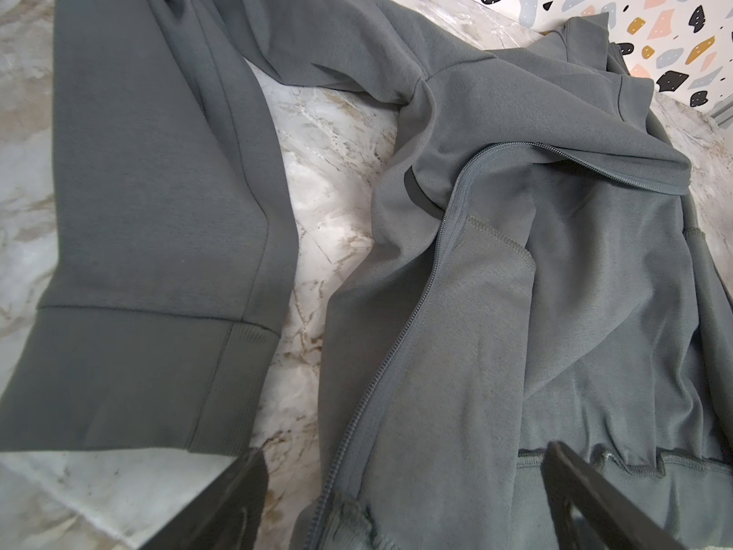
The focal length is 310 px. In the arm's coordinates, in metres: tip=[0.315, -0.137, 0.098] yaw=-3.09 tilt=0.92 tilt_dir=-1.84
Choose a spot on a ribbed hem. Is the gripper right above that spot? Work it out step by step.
Ribbed hem: at (121, 379)
Going straight down, the gripper lands at: (338, 448)
Gap right in the image ≈ -0.098 m
Gap up in the image ≈ 0.029 m
Image right, in the arm's axes = (cos(yaw), sin(yaw)) = (cos(-3.09), sin(-3.09)) = (-0.999, -0.052)
Image up, in the arm's axes = (-sin(yaw), cos(yaw)) = (0.052, -0.999)
Move = gap right · image right + gap up · image up = -0.098 · (-0.999, -0.052) + 0.029 · (0.052, -0.999) = (0.099, -0.024) m
New position = tip + move = (0.315, -0.137) + (0.099, -0.024) = (0.414, -0.161) m
Length of the move = √(0.099² + (-0.024)²) = 0.102 m
Lined up (within 0.02 m)? 0.102 ≥ 0.02, so no
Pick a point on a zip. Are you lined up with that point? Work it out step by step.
Zip: at (496, 150)
Going straight down, the gripper lands at: (338, 448)
Gap right in the image ≈ 0.091 m
Gap up in the image ≈ 0.185 m
Image right, in the arm's axes = (cos(yaw), sin(yaw)) = (cos(-3.09), sin(-3.09)) = (-0.999, -0.052)
Image up, in the arm's axes = (-sin(yaw), cos(yaw)) = (0.052, -0.999)
Move = gap right · image right + gap up · image up = 0.091 · (-0.999, -0.052) + 0.185 · (0.052, -0.999) = (-0.081, -0.190) m
New position = tip + move = (0.315, -0.137) + (-0.081, -0.190) = (0.234, -0.327) m
Length of the move = √((-0.081)² + (-0.190)²) = 0.207 m
Lined up (within 0.02 m)? 0.207 ≥ 0.02, so no
